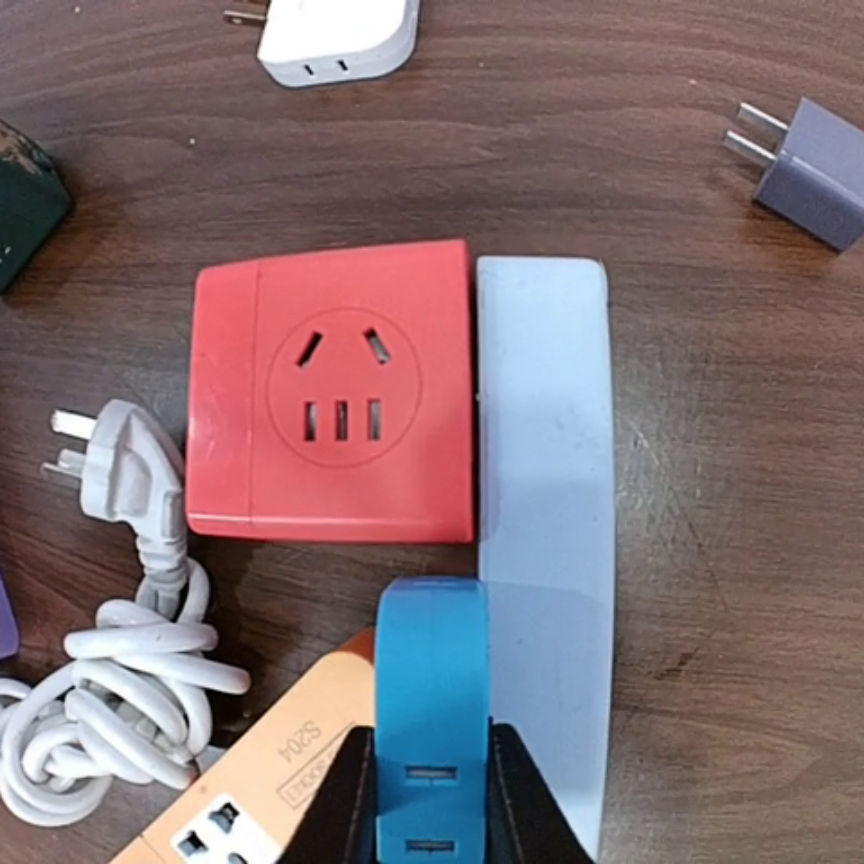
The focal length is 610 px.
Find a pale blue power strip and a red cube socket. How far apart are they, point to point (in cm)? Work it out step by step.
Pale blue power strip: pixel (546, 450), depth ≈ 12.4 cm
Red cube socket: pixel (333, 393), depth ≈ 11.5 cm
Gap across the image ≈ 4.4 cm
Depth gap = 12.4 - 11.5 = 0.9 cm
Total distance = sqrt(gap across the image^2 + depth gap^2) = sqrt(4.4^2 + 0.9^2) = 4.5 cm
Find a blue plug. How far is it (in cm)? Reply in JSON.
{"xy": [431, 692], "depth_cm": 8.2}
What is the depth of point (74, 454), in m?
0.162
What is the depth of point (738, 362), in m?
0.155
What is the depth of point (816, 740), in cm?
13.6
